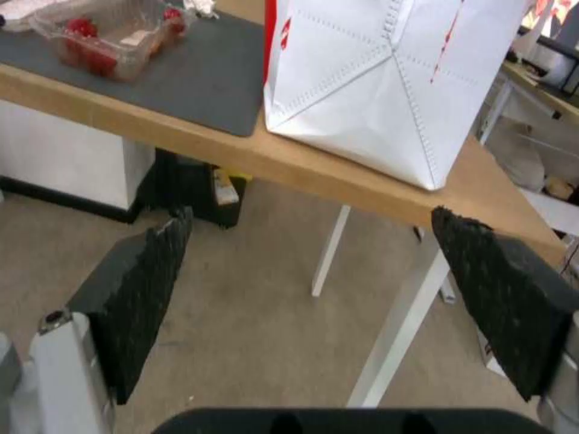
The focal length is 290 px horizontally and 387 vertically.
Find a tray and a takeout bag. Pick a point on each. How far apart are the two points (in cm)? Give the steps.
Tray: at (129, 31), depth: about 41.3 cm
Takeout bag: at (380, 83), depth: about 27.8 cm
Offset across the image: about 33.1 cm
Depth offset = 41.3 - 27.8 = 13.5 cm
Straight-line distance = sqrt(offset across the image^2 + depth offset^2) = sqrt(33.1^2 + 13.5^2) = 35.7 cm
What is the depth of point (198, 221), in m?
1.36
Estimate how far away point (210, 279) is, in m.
1.20
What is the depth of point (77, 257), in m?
1.14
